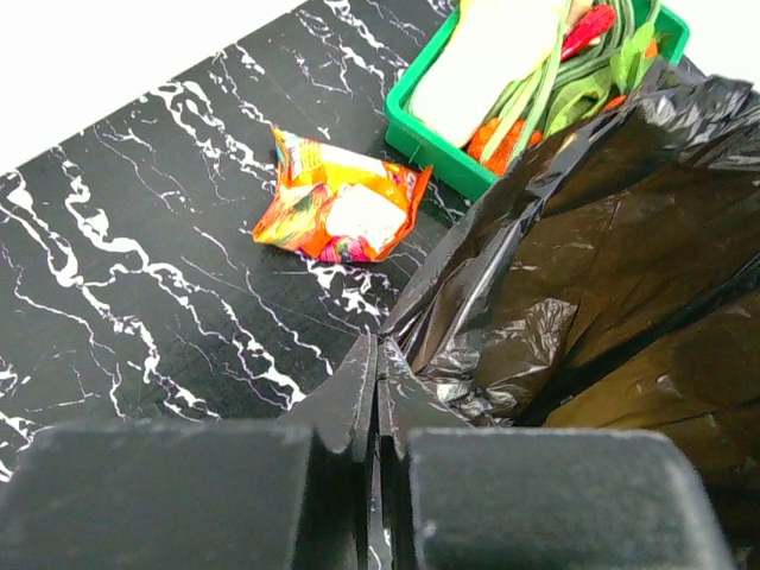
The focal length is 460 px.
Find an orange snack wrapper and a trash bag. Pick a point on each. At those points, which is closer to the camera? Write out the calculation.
Orange snack wrapper: pixel (344, 207), depth ≈ 40.8 cm
Trash bag: pixel (589, 297), depth ≈ 33.7 cm
Compare the depths: 33.7 < 40.8
Answer: trash bag
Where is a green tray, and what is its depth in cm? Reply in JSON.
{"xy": [407, 135], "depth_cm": 44.8}
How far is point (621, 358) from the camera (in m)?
0.30
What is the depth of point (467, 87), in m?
0.45
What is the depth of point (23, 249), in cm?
36.8
